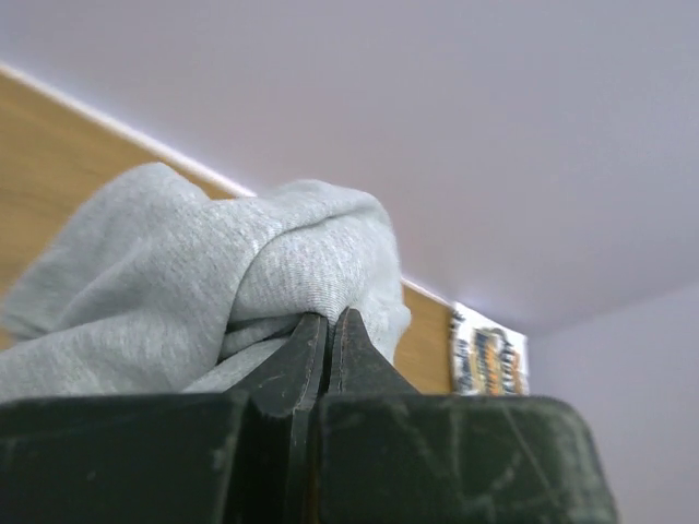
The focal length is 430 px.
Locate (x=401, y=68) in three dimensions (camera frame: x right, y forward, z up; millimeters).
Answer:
(59, 515, 242)

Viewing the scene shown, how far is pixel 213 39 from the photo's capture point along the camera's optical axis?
0.51 metres

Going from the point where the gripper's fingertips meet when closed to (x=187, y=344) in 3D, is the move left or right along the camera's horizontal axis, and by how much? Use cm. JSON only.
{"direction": "left", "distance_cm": 4.6}

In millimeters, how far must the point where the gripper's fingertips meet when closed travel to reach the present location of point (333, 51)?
450

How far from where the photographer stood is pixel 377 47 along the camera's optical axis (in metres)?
0.50

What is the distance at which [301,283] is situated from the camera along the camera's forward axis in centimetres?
12.9

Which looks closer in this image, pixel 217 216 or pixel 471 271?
pixel 217 216

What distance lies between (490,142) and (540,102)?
80 mm

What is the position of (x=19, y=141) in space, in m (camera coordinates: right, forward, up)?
(-0.410, 0.520, 0.156)

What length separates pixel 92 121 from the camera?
1.945 feet

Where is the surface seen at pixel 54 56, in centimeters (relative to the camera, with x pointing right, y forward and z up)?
(-38.5, 54.6, 27.4)

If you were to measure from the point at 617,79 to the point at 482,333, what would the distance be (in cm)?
54.8

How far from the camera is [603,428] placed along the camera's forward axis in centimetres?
83.9

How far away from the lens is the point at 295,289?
0.13 m

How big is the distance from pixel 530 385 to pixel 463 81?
755mm

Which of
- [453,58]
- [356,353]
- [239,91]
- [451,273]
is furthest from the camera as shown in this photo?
[451,273]

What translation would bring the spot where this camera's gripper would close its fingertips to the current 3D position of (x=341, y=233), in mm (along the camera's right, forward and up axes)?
(2, 3, 29)

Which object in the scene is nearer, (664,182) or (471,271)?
(664,182)

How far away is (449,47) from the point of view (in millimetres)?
489

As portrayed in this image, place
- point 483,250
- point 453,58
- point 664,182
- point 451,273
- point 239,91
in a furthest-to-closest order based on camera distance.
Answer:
point 451,273
point 483,250
point 664,182
point 239,91
point 453,58

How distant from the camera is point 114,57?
0.54 metres

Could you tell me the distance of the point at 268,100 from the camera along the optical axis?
0.57m

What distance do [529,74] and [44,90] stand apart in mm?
629

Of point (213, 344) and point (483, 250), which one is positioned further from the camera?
point (483, 250)

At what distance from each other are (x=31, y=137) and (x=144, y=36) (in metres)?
0.19

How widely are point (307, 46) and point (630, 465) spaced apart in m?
0.89

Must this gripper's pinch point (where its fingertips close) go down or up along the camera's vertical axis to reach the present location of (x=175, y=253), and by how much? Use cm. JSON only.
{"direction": "up", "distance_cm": 2.1}
